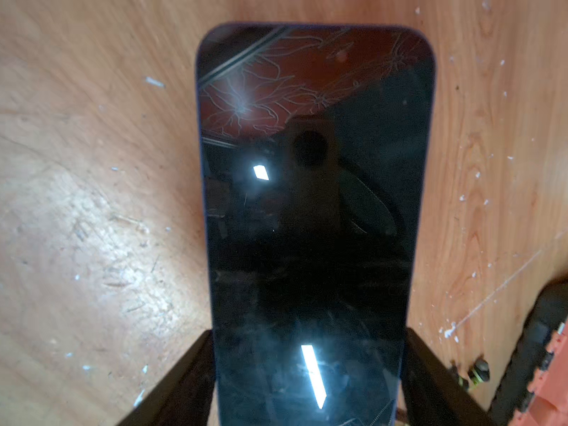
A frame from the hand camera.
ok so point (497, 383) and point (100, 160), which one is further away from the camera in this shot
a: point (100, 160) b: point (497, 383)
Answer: b
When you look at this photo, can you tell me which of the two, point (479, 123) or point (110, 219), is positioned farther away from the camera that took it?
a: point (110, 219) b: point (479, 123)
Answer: b
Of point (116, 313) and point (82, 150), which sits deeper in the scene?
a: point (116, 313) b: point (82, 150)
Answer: a
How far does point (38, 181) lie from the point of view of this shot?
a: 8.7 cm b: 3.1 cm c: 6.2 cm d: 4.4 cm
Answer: a
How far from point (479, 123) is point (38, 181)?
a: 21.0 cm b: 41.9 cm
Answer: a
